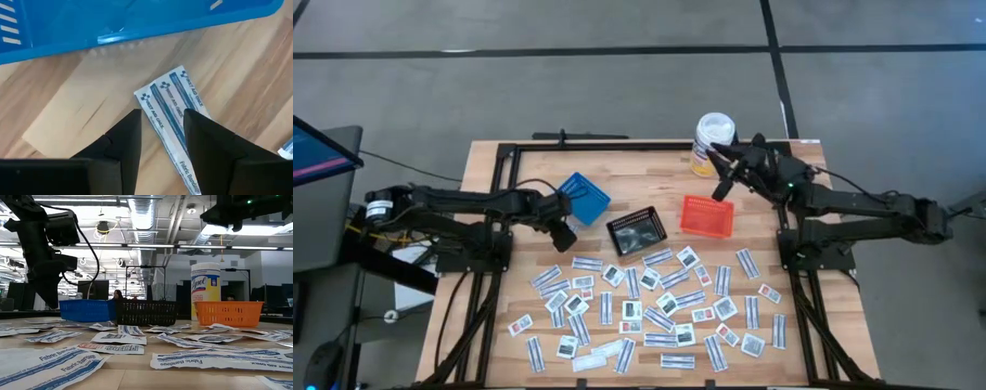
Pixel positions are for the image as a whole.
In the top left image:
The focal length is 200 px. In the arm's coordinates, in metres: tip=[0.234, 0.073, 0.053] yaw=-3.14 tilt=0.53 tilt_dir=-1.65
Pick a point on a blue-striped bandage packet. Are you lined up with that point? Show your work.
Blue-striped bandage packet: at (170, 97)
Going straight down, the gripper lands at: (157, 119)
Error right in the picture ≈ 0.009 m
Error up in the picture ≈ 0.015 m
Picture right, in the arm's axes = (cos(yaw), sin(yaw)) = (cos(-3.14), sin(-3.14)) = (-1.000, -0.002)
Picture up, in the arm's axes = (-sin(yaw), cos(yaw)) = (0.002, -1.000)
Move = error right × picture right + error up × picture up = 0.009 × (-1.000, -0.002) + 0.015 × (0.002, -1.000) = (-0.009, -0.015) m
Target = tip + move = (0.234, 0.073) + (-0.009, -0.015) = (0.225, 0.058) m
Distance to move = √((-0.009)² + (-0.015)²) = 0.017 m
Lined up (within 0.02 m)? 0.017 < 0.02, so yes
